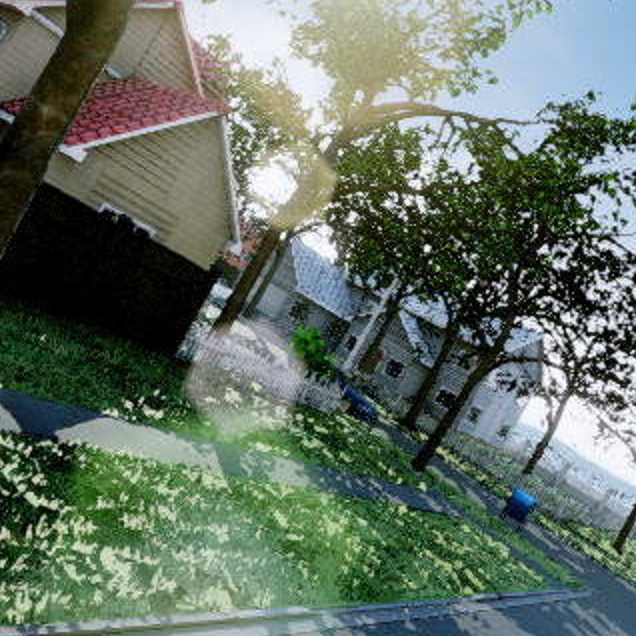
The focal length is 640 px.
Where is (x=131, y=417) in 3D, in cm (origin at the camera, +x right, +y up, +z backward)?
(-301, -155, -1016)

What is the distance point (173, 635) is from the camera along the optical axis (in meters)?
5.87

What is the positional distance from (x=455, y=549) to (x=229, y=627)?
9279 millimetres

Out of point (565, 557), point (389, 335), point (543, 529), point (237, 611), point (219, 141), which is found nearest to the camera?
point (237, 611)

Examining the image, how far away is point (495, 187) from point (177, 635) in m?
11.2

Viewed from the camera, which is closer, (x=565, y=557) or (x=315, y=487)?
(x=315, y=487)

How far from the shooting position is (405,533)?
526 inches

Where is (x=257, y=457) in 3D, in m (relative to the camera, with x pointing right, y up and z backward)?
(-1.20, -2.59, -12.31)

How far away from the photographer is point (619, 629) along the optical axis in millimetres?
17126

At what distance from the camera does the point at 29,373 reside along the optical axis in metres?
9.31

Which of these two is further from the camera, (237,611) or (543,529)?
(543,529)

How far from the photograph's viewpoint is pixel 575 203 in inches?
564

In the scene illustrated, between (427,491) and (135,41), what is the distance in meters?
17.2

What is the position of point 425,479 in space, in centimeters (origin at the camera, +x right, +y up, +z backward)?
(336, -511, -2143)

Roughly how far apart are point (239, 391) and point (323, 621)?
909 centimetres

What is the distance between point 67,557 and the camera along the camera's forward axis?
18.5 feet

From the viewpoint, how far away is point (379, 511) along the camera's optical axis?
13.7m

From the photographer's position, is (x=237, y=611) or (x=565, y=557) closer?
(x=237, y=611)

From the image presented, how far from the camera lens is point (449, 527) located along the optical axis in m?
16.4

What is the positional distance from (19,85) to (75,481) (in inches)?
627

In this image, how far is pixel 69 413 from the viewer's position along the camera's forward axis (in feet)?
29.1

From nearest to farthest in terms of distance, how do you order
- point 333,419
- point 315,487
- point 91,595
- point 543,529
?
point 91,595
point 315,487
point 333,419
point 543,529

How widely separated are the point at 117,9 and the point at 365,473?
1355 centimetres
